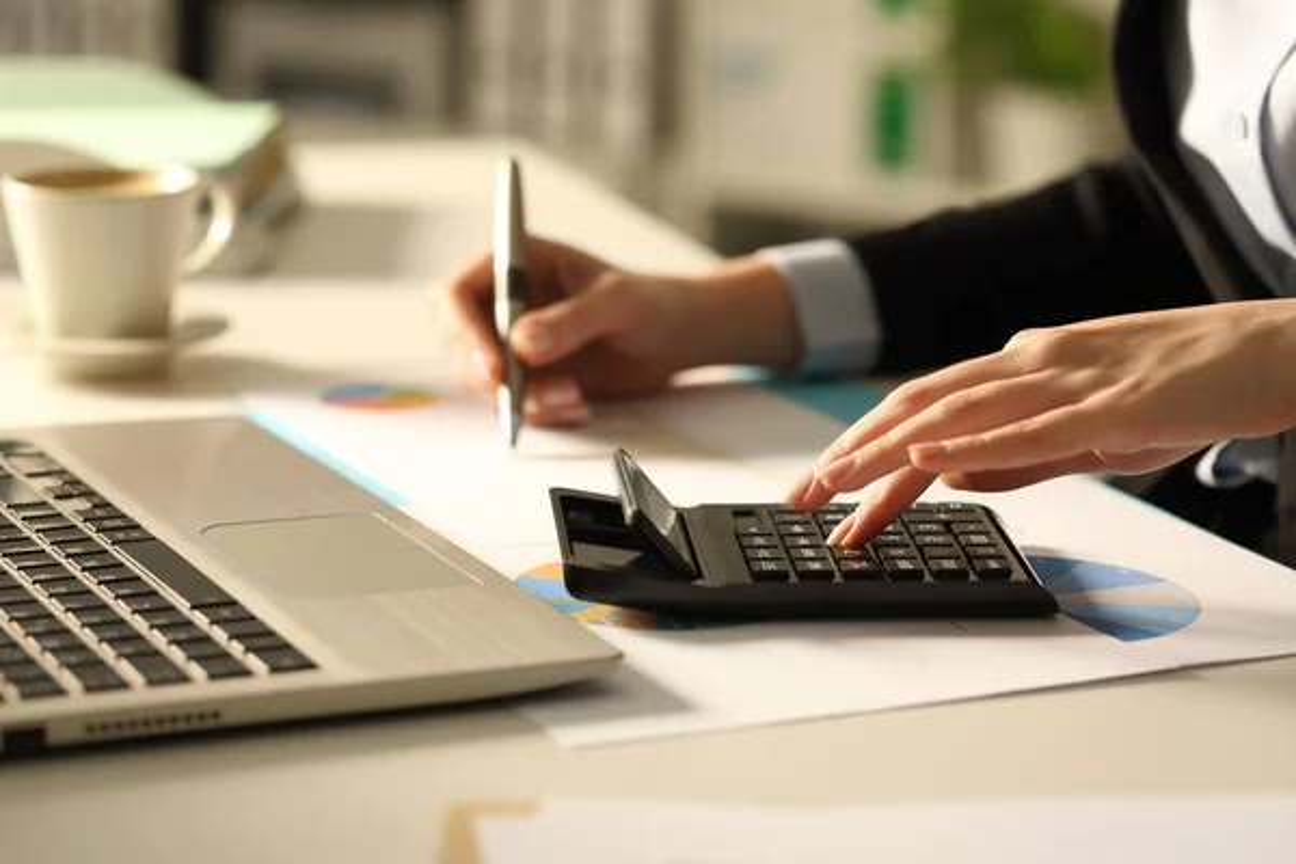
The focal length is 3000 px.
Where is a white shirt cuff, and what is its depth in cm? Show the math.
Location: (830, 305)
Opposite edges: (804, 243), (858, 370)
Span in pixels = sqrt((858 - 804)**2 + (370 - 243)**2) = 138 px
Physical span ~ 6.4 cm
Depth = focal length * physical span / span in pixels = 3000 * 6.4 / 138 = 139.1 cm
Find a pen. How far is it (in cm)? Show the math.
Location: (510, 292)
Opposite edges: (508, 158), (510, 446)
Span in pixels = sqrt((510 - 508)**2 + (446 - 158)**2) = 288 px
Physical span ~ 12.4 cm
Depth = focal length * physical span / span in pixels = 3000 * 12.4 / 288 = 129.2 cm
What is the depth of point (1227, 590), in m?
1.08
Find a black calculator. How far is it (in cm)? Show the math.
Location: (785, 558)
Opposite edges: (560, 541), (1053, 597)
Span in pixels = sqrt((1053 - 560)**2 + (597 - 541)**2) = 496 px
Physical span ~ 17.4 cm
Depth = focal length * physical span / span in pixels = 3000 * 17.4 / 496 = 105.2 cm
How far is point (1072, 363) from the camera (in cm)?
108.0
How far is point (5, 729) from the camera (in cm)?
92.8
